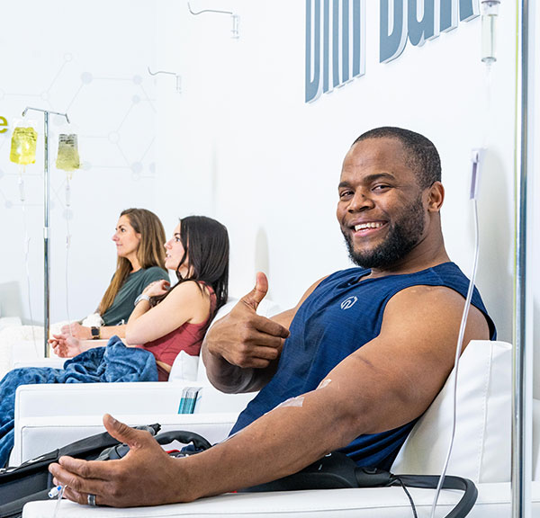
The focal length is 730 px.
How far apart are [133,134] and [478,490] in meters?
4.39

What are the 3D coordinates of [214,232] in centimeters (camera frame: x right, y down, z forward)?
(-20, -10, 266)

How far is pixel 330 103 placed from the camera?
217 centimetres

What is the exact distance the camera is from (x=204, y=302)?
2.54 m

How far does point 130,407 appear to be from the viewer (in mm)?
2039

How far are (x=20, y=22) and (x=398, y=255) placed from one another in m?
4.30

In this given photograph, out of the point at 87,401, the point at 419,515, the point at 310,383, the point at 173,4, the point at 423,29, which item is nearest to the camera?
the point at 419,515

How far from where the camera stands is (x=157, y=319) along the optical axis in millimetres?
2451

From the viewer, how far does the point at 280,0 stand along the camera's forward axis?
8.58 ft

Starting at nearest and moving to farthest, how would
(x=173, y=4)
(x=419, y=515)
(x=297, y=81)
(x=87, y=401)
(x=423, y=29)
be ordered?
(x=419, y=515), (x=423, y=29), (x=87, y=401), (x=297, y=81), (x=173, y=4)

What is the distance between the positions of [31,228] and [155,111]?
3.86 ft

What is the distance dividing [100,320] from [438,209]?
2359 millimetres

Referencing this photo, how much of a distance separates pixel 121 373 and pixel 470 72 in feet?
4.71

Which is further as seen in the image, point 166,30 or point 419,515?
point 166,30

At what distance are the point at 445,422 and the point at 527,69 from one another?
1.83 ft

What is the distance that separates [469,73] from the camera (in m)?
1.46

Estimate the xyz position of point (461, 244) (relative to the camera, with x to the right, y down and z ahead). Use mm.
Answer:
(395, -31, 1499)

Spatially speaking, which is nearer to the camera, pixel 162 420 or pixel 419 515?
pixel 419 515

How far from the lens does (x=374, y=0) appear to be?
1.82m

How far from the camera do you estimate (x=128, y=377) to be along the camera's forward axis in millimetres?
2326

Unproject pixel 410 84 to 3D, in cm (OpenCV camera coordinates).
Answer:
(33, -41, 170)

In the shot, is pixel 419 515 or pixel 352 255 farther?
pixel 352 255

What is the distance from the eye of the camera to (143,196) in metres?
5.09
